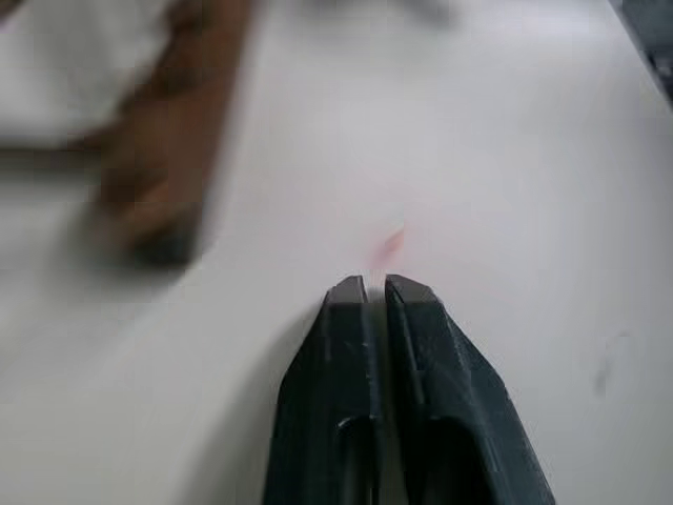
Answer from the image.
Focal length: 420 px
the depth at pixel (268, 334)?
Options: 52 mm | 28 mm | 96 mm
96 mm
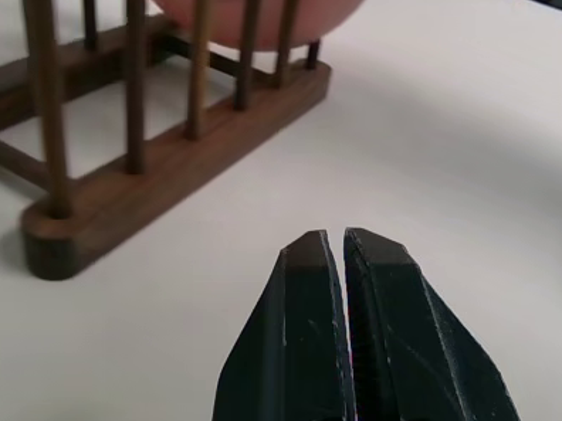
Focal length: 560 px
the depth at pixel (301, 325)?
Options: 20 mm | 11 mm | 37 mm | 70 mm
70 mm
